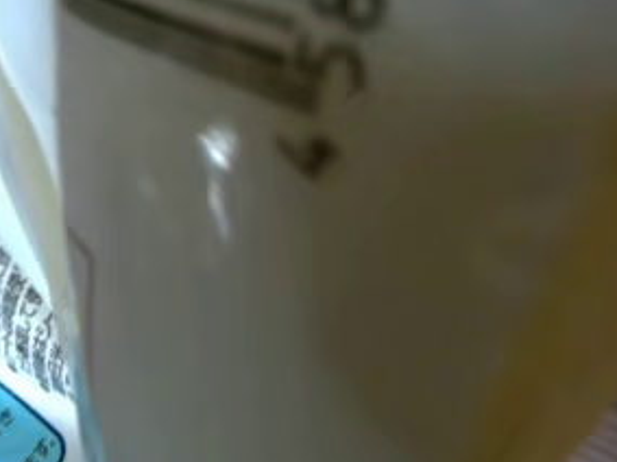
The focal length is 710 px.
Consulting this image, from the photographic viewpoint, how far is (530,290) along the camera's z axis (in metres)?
0.103

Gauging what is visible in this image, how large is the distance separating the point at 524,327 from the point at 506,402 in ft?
0.040

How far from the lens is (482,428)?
0.112m

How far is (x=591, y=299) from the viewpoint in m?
0.101

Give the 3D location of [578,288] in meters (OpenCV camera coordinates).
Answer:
(0.035, 0.008, 0.101)

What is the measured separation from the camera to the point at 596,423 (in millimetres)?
106

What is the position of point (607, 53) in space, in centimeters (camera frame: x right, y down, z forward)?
(3.6, -2.2, 9.1)

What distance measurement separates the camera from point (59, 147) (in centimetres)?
10.8

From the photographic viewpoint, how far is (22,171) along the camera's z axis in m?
0.108

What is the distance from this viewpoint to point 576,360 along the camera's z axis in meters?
0.104

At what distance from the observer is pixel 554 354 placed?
105 mm

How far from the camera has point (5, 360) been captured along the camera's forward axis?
115 mm

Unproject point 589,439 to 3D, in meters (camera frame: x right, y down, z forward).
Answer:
(0.039, 0.029, 0.107)
